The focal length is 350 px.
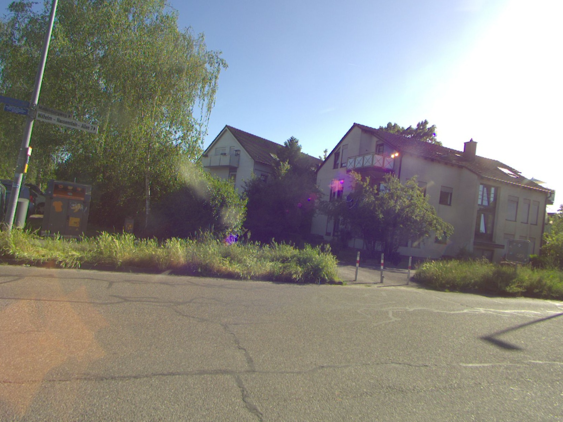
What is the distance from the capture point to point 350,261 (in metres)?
17.1

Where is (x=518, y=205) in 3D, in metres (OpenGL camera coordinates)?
(18.00, 0.37, -27.06)

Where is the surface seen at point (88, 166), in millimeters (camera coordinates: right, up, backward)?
(-8666, 1906, -15371)

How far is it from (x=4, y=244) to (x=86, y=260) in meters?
1.65

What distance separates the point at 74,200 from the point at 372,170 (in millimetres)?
18339

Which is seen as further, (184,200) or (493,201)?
(493,201)

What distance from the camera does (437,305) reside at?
894cm

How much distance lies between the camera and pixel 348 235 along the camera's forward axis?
24.9 meters

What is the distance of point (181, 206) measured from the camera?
13.4 m

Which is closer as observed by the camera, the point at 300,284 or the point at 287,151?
the point at 300,284

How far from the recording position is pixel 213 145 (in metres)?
39.4

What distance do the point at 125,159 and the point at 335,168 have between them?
66.8ft

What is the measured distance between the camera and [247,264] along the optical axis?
1004 cm

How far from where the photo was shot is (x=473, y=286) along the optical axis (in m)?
13.0

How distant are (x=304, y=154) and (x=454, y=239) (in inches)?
612

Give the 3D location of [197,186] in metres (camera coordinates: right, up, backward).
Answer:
(-3.39, 0.95, -13.97)

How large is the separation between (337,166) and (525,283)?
64.1ft

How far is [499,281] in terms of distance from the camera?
13430mm

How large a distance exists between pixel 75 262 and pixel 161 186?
7.80 metres

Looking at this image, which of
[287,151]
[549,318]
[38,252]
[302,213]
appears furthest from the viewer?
[287,151]

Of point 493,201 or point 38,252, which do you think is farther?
point 493,201

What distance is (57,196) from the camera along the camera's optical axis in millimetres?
10534

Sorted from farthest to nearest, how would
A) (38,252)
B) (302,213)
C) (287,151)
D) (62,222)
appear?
(287,151) > (302,213) > (62,222) > (38,252)
